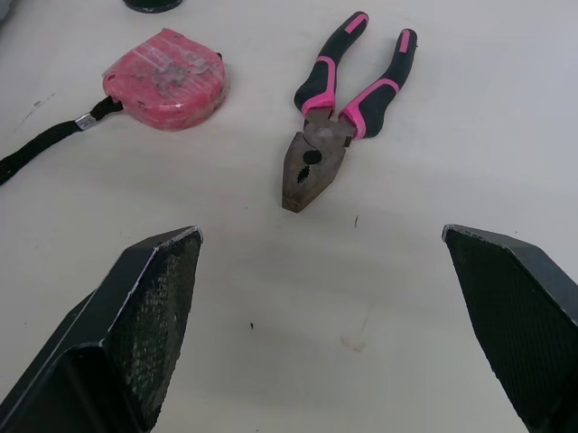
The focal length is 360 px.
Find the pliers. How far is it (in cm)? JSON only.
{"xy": [313, 158], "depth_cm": 18.3}
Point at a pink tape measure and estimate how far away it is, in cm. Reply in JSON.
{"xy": [169, 81], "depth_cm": 19.4}
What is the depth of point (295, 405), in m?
0.117
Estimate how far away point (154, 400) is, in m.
0.068
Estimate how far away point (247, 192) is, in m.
0.172
